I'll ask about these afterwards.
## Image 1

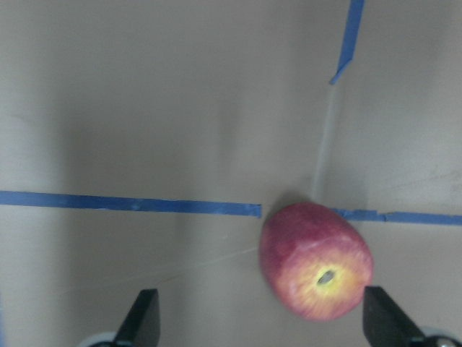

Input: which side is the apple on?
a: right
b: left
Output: a: right
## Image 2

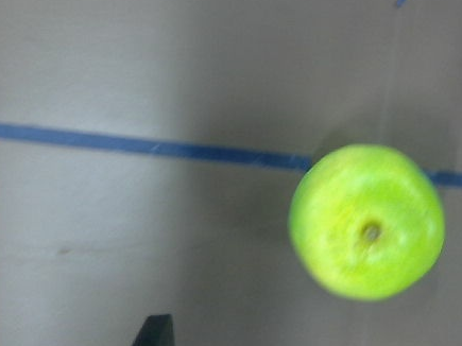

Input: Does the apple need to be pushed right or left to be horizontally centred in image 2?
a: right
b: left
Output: b: left
